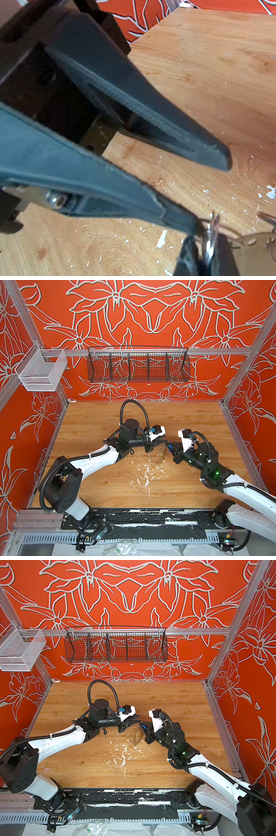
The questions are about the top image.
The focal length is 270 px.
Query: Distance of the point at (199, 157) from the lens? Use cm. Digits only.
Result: 10.6
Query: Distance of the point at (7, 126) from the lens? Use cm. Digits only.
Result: 10.3
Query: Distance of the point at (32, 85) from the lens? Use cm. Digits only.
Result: 11.9
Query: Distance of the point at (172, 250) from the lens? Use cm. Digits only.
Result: 33.7
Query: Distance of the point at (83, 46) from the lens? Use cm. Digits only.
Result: 11.0
